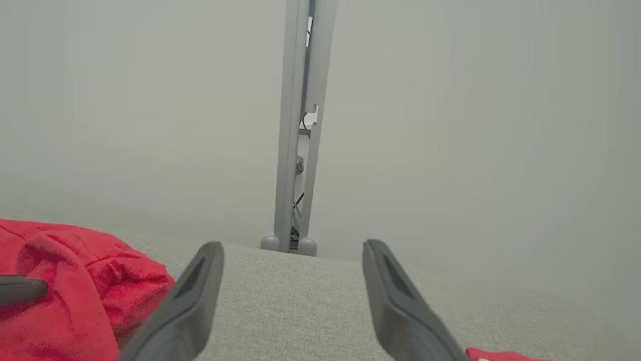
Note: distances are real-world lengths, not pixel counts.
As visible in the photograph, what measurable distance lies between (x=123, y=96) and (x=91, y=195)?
22.2 cm

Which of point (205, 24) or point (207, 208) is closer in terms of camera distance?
point (205, 24)

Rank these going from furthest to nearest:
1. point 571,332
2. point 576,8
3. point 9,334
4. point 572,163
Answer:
1. point 572,163
2. point 576,8
3. point 571,332
4. point 9,334

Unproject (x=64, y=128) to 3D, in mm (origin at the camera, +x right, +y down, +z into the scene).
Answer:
(-489, -101, 622)

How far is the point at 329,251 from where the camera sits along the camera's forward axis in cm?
70.7

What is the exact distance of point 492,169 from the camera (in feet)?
2.07

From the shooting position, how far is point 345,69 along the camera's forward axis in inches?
23.36

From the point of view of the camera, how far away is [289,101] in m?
0.61

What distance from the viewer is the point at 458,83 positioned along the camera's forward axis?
58.9 cm

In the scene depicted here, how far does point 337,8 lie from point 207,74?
24.2 cm

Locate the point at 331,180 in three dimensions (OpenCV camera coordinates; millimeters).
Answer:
(20, 0, 658)

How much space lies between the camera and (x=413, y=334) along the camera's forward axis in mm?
74

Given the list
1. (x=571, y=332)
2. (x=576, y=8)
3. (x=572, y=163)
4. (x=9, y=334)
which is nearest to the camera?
(x=9, y=334)

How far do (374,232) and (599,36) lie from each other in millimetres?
468

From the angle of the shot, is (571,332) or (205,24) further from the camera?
(205,24)

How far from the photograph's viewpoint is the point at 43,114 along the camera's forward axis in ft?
2.01

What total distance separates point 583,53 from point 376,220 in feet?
1.38

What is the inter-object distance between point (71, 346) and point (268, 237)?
0.54m

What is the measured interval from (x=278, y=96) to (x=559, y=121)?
0.46 meters

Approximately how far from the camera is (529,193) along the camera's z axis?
2.099 feet

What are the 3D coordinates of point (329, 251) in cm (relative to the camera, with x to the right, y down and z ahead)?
(1.8, 14.4, 70.8)

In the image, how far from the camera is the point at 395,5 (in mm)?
558

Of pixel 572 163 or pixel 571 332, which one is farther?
pixel 572 163
